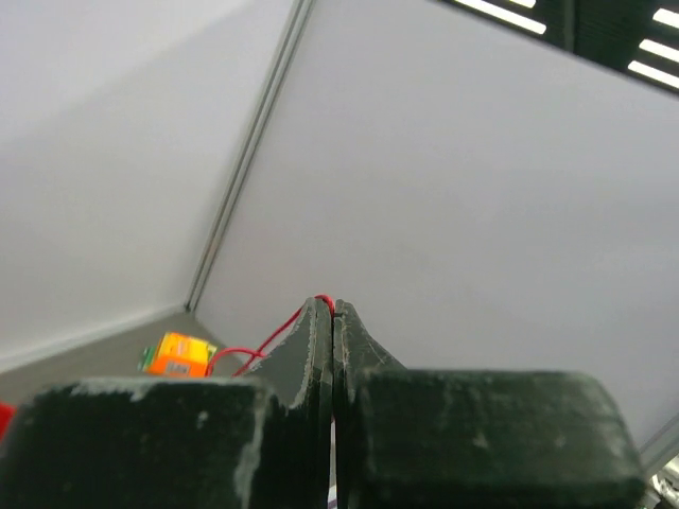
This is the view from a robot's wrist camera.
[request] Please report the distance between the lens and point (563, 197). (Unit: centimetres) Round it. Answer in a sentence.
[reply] It's roughly 73 cm from the lens.
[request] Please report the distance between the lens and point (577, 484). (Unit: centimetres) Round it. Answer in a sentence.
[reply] It's roughly 3 cm from the lens.
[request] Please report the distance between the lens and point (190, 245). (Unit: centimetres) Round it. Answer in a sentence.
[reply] It's roughly 108 cm from the lens.
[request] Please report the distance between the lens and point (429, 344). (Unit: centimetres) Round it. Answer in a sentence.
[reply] It's roughly 88 cm from the lens.
